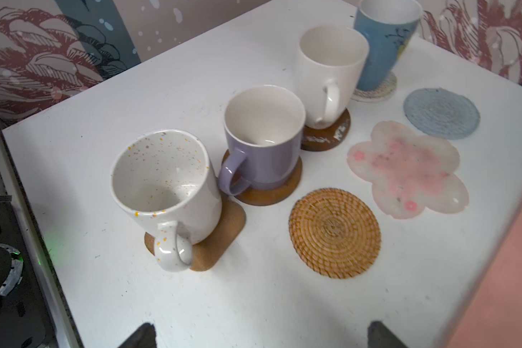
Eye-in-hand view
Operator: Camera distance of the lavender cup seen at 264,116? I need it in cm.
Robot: About 29.7cm.
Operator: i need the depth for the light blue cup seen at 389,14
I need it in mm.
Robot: About 352mm.
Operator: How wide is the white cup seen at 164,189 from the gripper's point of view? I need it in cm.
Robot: About 7.6cm.
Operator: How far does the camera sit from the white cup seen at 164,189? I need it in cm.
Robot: About 29.4cm.
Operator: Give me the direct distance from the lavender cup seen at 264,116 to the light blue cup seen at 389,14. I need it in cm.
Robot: About 24.6cm.
